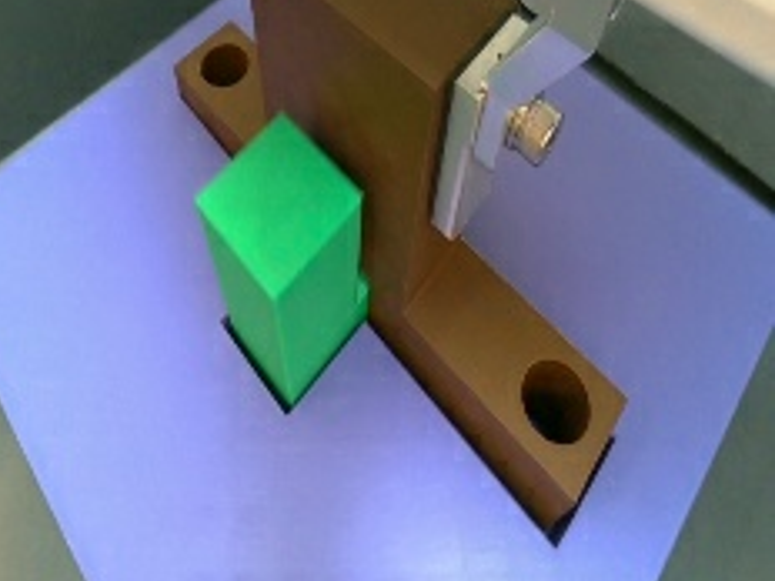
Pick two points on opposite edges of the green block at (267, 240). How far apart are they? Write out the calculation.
True span: about 5.7 cm
Opposite edges: (210, 183), (352, 325)
Span in pixels = sqrt((352 - 210)^2 + (325 - 183)^2) = 201 px
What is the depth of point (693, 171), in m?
0.200
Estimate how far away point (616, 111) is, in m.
0.213
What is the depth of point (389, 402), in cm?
16.3
